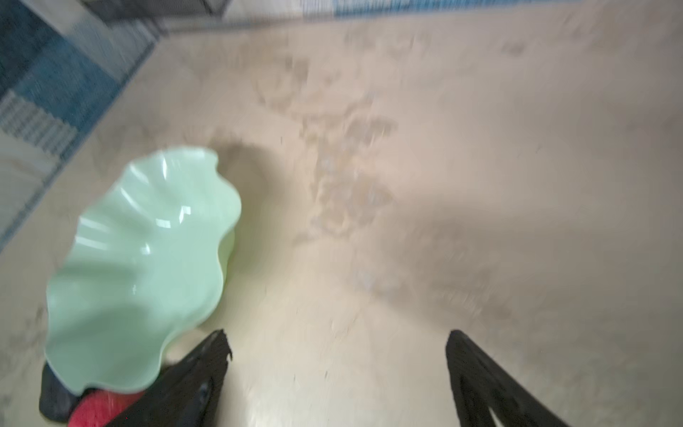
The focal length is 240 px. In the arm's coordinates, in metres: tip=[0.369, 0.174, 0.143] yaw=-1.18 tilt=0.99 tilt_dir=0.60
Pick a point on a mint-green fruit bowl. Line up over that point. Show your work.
Mint-green fruit bowl: pixel (136, 285)
Spot straight below the gripper: (379, 346)
Offset right in the image: about -0.290 m
Offset up in the image: about 0.062 m
Image right, in the arm's axes = (cos(yaw), sin(yaw)) = (cos(-1.18), sin(-1.18)) = (0.381, -0.925)
Image up, in the arm's axes = (-sin(yaw), cos(yaw)) = (0.925, 0.381)
Move = offset right * image right + offset up * image up = -0.290 * (0.381, -0.925) + 0.062 * (0.925, 0.381) = (-0.053, 0.292) m
New position = tip + move = (0.369, 0.174) + (-0.053, 0.292) = (0.316, 0.466) m
Distance to move = sqrt((-0.053)^2 + 0.292^2) = 0.297 m
Already lined up (within 0.02 m)? 0.297 >= 0.02, so no
